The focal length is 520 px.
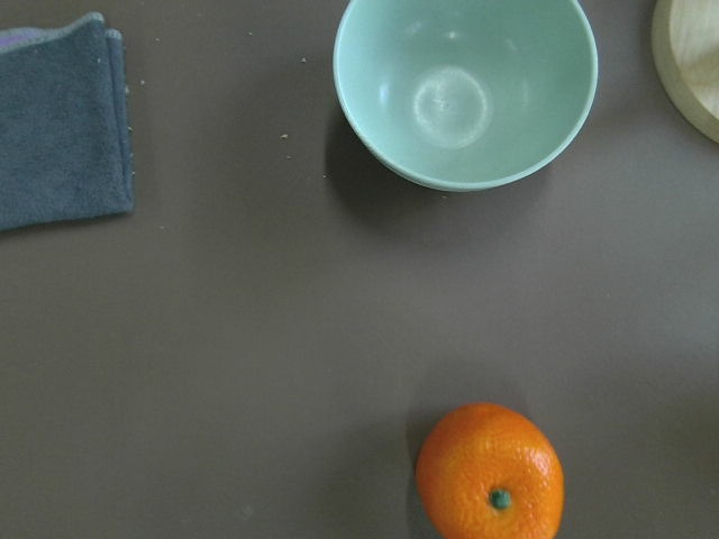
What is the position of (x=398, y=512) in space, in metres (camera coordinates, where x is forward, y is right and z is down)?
(0.291, 0.021, 0.137)

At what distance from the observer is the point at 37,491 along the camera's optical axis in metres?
0.296

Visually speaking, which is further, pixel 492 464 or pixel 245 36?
pixel 245 36

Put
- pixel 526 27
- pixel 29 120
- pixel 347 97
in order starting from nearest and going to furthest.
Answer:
1. pixel 347 97
2. pixel 526 27
3. pixel 29 120

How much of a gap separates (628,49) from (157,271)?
32.3 centimetres

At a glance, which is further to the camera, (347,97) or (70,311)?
(70,311)

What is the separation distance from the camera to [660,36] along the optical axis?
32.1 cm

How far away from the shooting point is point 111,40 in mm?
324

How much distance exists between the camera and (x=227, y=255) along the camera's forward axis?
313 millimetres

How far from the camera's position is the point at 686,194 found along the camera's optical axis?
1.026ft

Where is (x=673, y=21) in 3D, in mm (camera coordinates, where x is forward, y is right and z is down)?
(316, 191, -151)

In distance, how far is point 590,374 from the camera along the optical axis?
0.300 metres

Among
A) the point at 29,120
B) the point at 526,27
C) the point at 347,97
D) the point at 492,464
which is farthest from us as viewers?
the point at 29,120

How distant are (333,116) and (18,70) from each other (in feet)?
0.647

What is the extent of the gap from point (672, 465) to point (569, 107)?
20.8 cm

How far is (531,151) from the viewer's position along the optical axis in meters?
0.276

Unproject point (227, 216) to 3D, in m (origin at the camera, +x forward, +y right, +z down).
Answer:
(0.317, -0.081, -0.032)

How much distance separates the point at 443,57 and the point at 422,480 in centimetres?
24.2

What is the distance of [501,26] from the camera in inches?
11.92

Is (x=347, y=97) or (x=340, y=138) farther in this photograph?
(x=340, y=138)

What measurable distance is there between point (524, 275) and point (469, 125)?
0.317ft

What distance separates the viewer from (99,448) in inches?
11.78

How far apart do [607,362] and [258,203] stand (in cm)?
22.6
